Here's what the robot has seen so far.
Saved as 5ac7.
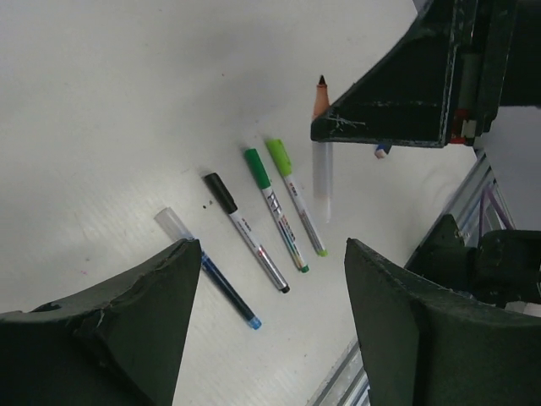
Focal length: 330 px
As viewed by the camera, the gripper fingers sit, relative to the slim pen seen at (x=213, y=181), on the right.
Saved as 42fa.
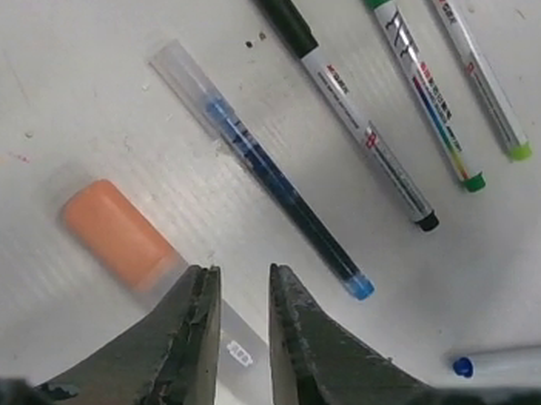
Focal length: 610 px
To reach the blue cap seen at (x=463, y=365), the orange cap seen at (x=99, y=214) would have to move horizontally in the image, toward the right.
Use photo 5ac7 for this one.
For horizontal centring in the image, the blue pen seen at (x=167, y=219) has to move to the right.
